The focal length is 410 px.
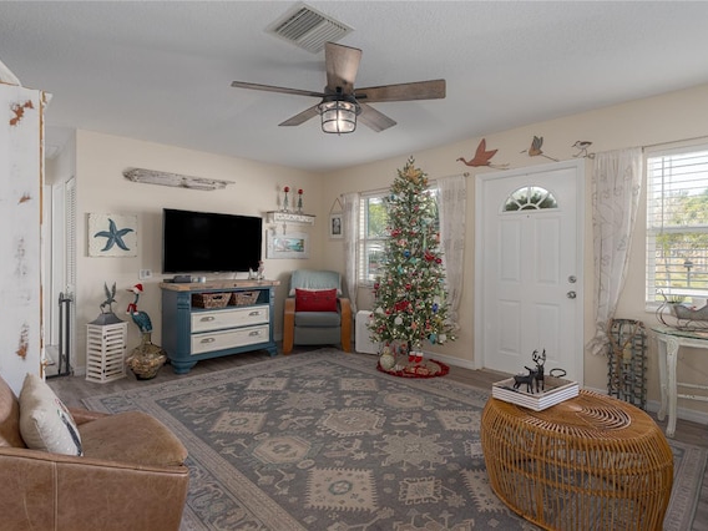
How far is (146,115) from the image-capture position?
3696 millimetres

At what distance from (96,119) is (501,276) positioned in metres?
4.29

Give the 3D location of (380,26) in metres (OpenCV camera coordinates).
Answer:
(0.15, -1.34, 2.31)

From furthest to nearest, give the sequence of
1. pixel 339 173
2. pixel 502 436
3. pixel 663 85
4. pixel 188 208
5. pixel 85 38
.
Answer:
1. pixel 339 173
2. pixel 188 208
3. pixel 663 85
4. pixel 85 38
5. pixel 502 436

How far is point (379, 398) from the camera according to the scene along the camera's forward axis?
3.53 metres

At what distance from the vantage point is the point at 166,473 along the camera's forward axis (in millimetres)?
1445

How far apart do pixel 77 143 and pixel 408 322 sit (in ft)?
12.6

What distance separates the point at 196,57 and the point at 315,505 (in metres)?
2.74

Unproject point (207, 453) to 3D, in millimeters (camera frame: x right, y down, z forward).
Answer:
(-913, 1168, 2532)

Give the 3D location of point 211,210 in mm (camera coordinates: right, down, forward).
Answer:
(-1798, -698, 5120)

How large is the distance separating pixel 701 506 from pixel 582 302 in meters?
1.93

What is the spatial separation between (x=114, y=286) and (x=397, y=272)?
2977 millimetres

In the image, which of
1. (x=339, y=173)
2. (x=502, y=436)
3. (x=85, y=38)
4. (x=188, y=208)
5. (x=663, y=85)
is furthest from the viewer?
(x=339, y=173)

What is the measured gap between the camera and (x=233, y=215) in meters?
5.17

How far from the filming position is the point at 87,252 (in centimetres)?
416

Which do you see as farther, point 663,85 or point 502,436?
point 663,85

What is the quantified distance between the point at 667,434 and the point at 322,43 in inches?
137

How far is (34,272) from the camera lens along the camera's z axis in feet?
6.93

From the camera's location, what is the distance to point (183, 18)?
221 cm

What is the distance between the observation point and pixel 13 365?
2.07 meters

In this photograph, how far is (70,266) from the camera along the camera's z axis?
4435mm

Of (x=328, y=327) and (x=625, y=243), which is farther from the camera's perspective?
(x=328, y=327)

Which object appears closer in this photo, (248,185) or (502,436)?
(502,436)
